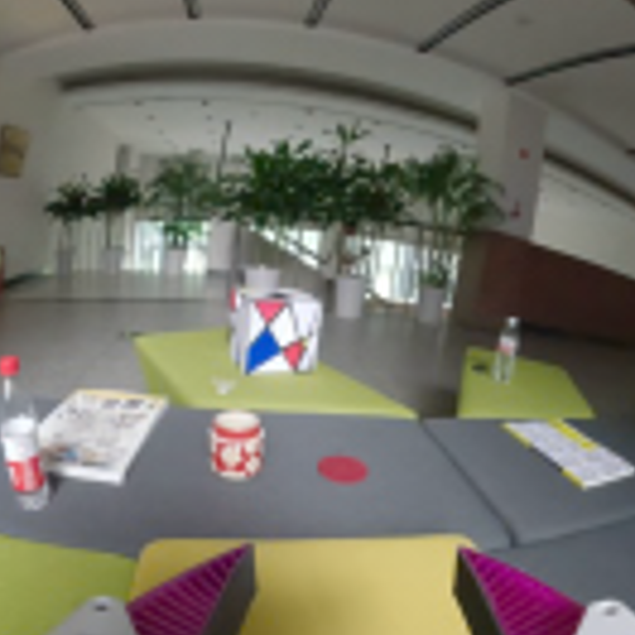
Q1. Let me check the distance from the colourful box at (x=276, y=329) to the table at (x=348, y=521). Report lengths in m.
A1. approximately 0.65 m

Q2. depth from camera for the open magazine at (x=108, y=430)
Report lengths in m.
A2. approximately 0.72 m

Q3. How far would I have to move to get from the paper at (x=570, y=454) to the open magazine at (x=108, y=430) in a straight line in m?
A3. approximately 1.01 m

